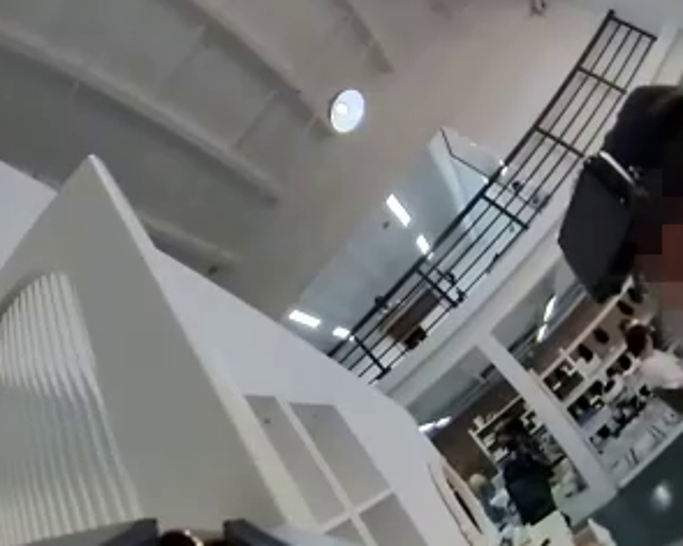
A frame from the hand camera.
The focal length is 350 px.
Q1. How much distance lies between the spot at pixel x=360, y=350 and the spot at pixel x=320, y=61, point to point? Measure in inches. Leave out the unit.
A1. 175.1

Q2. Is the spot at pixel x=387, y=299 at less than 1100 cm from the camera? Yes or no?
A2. Yes.

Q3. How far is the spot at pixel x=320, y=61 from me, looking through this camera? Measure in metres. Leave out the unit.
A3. 5.233

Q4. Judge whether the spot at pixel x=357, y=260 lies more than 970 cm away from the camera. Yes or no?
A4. No.

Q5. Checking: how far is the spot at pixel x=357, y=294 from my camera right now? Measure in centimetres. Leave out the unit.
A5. 729.4

